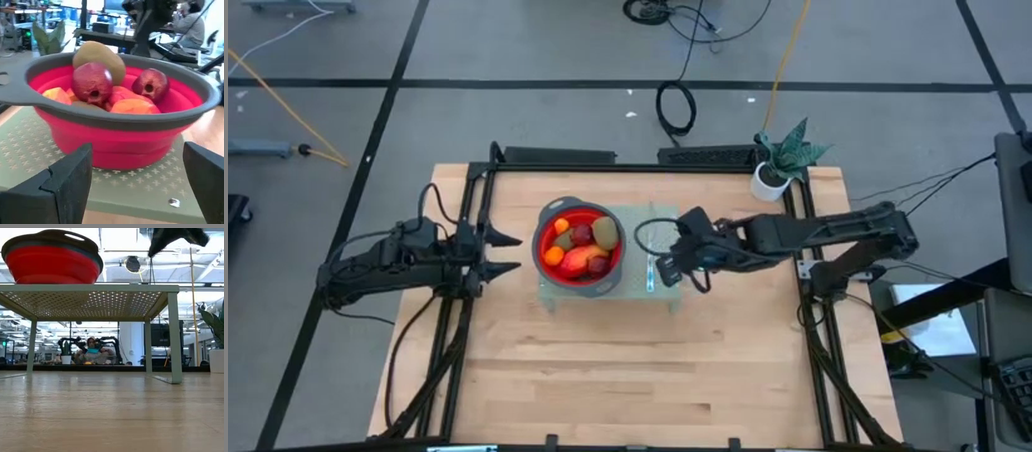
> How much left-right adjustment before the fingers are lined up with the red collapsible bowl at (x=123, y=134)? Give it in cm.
Left 0.7 cm
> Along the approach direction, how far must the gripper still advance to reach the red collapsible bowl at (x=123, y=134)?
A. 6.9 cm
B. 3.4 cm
B. 3.4 cm
